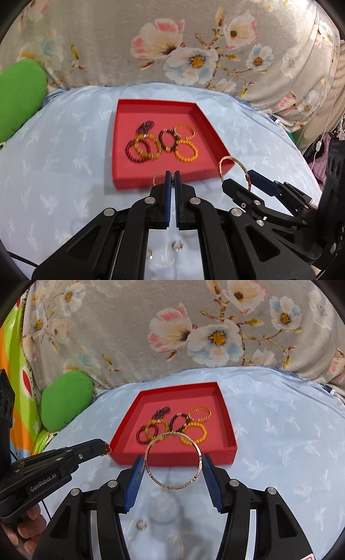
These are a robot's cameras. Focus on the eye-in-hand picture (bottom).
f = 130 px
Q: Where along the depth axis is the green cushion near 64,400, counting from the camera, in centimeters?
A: Depth: 46.0 centimeters.
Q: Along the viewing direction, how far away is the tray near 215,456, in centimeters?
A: Roughly 20.0 centimeters from the viewpoint.
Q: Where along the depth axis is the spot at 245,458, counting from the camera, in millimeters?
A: Approximately 216 millimeters.
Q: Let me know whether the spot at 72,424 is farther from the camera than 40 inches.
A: No
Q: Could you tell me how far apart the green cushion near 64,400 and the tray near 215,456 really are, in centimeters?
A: My estimate is 64.8 centimeters.
